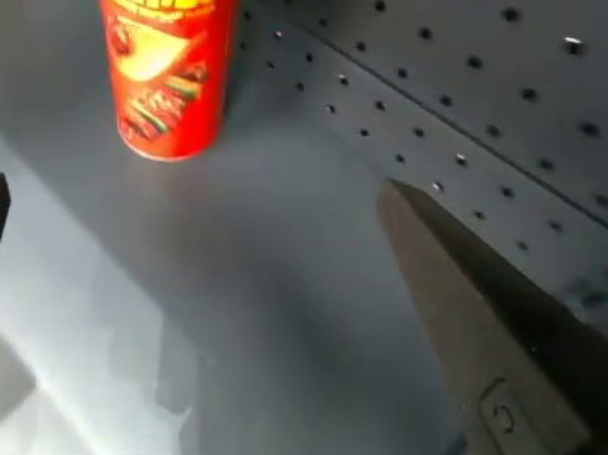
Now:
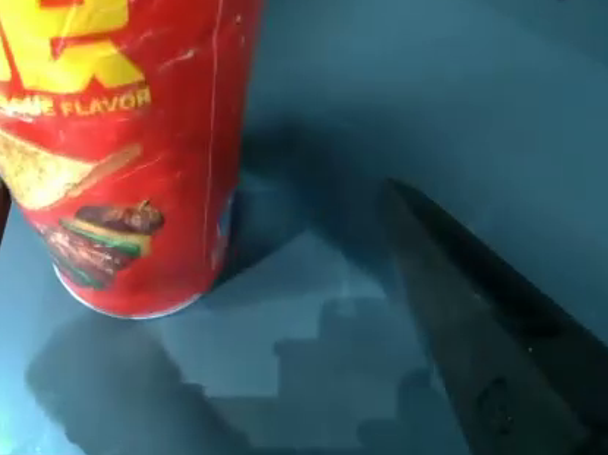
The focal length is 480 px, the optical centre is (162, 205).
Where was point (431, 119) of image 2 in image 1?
[239, 198]
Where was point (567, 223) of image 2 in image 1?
[313, 278]
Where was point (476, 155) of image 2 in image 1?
[264, 227]
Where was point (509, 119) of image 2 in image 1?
[291, 200]
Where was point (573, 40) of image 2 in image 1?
[344, 141]
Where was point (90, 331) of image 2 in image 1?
out of view
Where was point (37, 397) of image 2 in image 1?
out of view
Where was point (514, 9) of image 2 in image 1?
[310, 114]
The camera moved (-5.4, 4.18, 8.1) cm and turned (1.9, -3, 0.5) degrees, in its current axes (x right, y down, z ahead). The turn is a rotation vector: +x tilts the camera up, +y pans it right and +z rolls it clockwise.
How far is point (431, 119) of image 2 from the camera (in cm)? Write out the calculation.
In image 1: (239, 198)
Lens distortion: small
Corrected for the turn = (239, 198) rotated by (-1.9, 3, -0.5) degrees = (265, 213)
Shift in x = 265 − 431 = -166 px
Pixels from centre = 265 − 162 = 103 px
Depth = (focal length × move right − pixels from centre × move ahead) ÷ shift = (480 × (-5.4) − 103 × 8.1) ÷ (-166) = (-2592 − 834.3) ÷ (-166) = -3426.3 ÷ (-166) = 20.6 cm
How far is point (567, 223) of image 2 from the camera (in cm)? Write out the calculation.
In image 1: (313, 278)
Lens distortion: small
Corrected for the turn = (313, 278) rotated by (-1.9, 3, -0.5) degrees = (343, 294)
Shift in x = 343 − 567 = -224 px
Pixels from centre = 343 − 162 = 181 px
Depth = (focal length × move right − pixels from centre × move ahead) ÷ shift = (480 × (-5.4) − 181 × 8.1) ÷ (-224) = (-2592 − 1466.1) ÷ (-224) = -4058.1 ÷ (-224) = 18.1 cm
